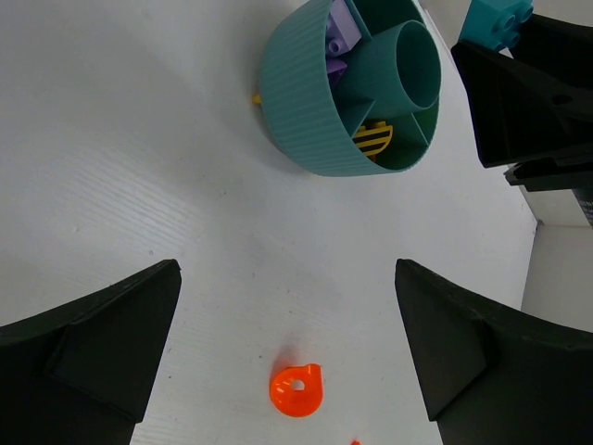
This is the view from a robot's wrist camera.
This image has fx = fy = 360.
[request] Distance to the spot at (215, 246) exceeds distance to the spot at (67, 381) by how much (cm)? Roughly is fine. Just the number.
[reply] 21
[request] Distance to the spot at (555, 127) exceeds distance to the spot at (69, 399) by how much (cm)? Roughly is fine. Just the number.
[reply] 11
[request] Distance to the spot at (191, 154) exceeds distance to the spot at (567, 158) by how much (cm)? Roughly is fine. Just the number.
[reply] 8
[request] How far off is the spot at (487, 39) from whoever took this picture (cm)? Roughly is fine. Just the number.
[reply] 21
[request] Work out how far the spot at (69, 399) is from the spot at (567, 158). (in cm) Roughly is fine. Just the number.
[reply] 23
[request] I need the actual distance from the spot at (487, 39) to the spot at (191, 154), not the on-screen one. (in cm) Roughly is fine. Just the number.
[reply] 21
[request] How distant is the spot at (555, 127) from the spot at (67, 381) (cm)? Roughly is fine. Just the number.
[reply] 24
